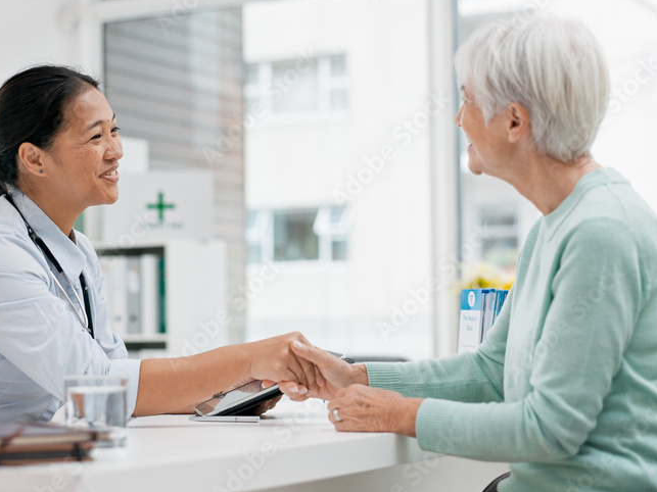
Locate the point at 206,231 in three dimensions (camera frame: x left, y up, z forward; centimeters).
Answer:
(59, 7, 452)

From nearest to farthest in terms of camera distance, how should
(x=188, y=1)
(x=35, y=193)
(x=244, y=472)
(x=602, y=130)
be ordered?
1. (x=244, y=472)
2. (x=35, y=193)
3. (x=602, y=130)
4. (x=188, y=1)

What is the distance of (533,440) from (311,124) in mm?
3729

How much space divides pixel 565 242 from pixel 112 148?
110cm

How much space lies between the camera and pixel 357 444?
4.44 feet

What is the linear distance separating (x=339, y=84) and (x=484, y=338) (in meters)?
3.04

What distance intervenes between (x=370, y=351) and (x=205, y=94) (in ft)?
5.53

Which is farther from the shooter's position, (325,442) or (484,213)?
(484,213)

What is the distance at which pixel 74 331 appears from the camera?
154 centimetres

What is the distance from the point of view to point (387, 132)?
467 cm

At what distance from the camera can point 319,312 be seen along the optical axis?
4818 mm

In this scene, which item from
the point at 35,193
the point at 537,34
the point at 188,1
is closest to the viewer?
the point at 537,34

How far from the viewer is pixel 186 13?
5193 mm

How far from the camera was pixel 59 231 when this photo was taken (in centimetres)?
191

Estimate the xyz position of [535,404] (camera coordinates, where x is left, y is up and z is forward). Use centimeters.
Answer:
(-28, -21, 127)

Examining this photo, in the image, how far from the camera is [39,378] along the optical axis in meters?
1.53

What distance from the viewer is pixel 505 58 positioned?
1434 millimetres

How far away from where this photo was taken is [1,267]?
160 cm

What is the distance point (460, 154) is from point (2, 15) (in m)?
2.46

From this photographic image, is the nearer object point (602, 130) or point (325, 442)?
point (325, 442)

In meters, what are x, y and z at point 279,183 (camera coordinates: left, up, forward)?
(0.26, 0.33, 4.93)

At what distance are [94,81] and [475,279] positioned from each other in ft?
7.34
